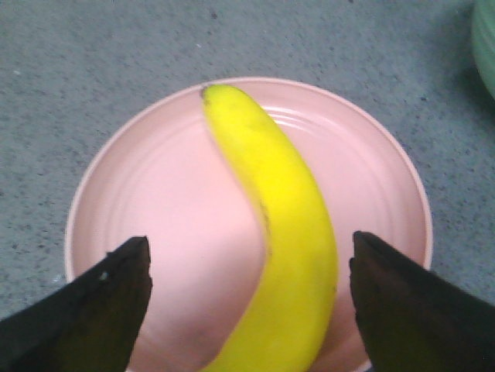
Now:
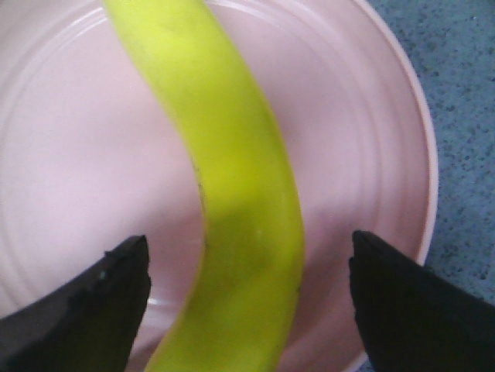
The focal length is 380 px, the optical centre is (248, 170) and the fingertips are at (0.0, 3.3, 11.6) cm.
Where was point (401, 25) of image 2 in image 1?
[399, 136]
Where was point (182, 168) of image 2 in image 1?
[247, 221]
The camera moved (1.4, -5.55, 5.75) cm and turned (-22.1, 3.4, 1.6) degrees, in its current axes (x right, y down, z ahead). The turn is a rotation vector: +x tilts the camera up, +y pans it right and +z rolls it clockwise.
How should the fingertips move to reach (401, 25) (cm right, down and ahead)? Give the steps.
Same point in image 1: (399, 136)
Lens distortion: small
Corrected for the turn = (399, 136) rotated by (22.1, -3.4, -1.6) degrees = (386, -27)
Parallax in y = -27 - 25 = -52 px
Pixels from centre = -27 - 170 = -197 px
Depth = (focal length * move down - pixels from centre * move ahead) / parallax = (380 * (-5.55) - (-197) * 5.75) / (-52) = (-2109 - (-1132.75)) / (-52) = -976.25 / (-52) = 18.8 cm
Right of the camera: about 7.5 cm
Down from the camera: about -7.0 cm
From the fingertips = (right, down, depth) - fingertips = (7.5, -7.0, 18.8) - (0.0, 3.3, 11.6) = (7.5, -10.3, 7.2) cm
Between the fingers? no
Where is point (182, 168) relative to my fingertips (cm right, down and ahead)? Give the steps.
Same point in image 1: (247, 221)
Lens distortion: small
Corrected for the turn = (247, 221) rotated by (22.1, -3.4, -1.6) degrees = (223, 72)
Parallax in y = 72 - 168 = -96 px
Pixels from centre = 72 - 170 = -98 px
Depth = (focal length * move down - pixels from centre * move ahead) / parallax = (380 * (-5.55) - (-98) * 5.75) / (-96) = (-2109 - (-563.5)) / (-96) = -1545.5 / (-96) = 16.1 cm
Right of the camera = (x - centre x) * depth / focal length = (182 - 248) * 16.1 / 380 = -2.8 cm
Down from the camera = (y - centre y) * depth / focal length = (168 - 170) * 16.1 / 380 = -0.1 cm
From the fingertips = (right, down, depth) - fingertips = (-2.8, -0.1, 16.1) - (0.0, 3.3, 11.6) = (-2.8, -3.4, 4.5) cm
Between the fingers? no
